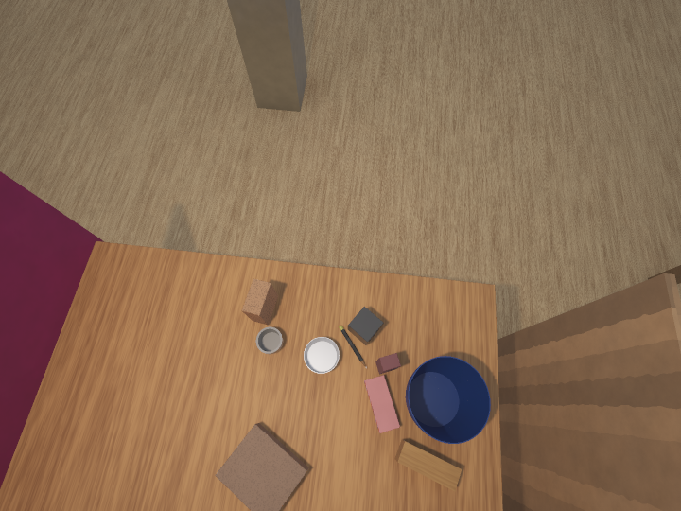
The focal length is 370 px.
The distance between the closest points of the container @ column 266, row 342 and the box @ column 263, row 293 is 1.0cm.
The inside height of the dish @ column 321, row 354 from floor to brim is 2.4cm.
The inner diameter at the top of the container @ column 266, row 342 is 4.7cm.
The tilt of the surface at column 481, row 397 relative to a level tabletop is 85°.
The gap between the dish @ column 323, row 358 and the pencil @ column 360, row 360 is 2.8cm.
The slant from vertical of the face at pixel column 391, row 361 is 89°.
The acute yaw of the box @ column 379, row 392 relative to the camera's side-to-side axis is 74°.
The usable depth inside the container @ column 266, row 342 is 2.8cm.
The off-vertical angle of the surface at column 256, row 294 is 90°.
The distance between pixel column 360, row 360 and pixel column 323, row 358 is 7.9cm.
